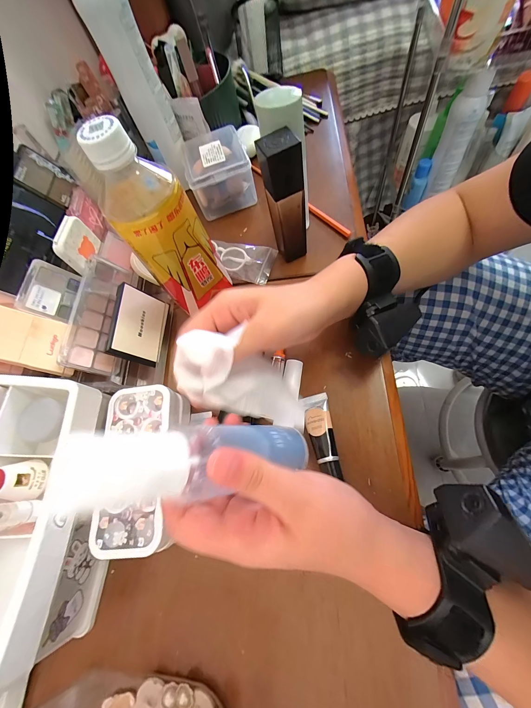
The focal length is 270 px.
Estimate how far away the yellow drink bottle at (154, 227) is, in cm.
24.4
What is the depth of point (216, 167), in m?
0.358
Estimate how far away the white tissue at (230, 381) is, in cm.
20.1
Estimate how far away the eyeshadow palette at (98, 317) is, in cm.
29.8
